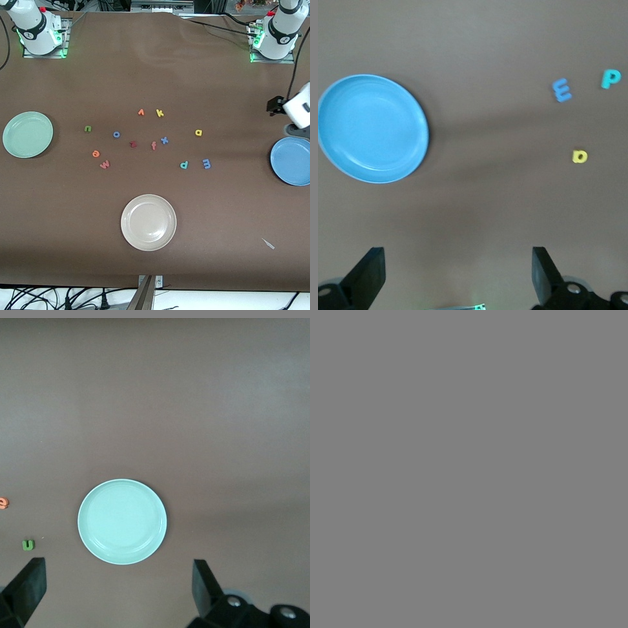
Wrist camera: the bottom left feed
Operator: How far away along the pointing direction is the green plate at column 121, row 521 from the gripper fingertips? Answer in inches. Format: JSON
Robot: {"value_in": 15.8}
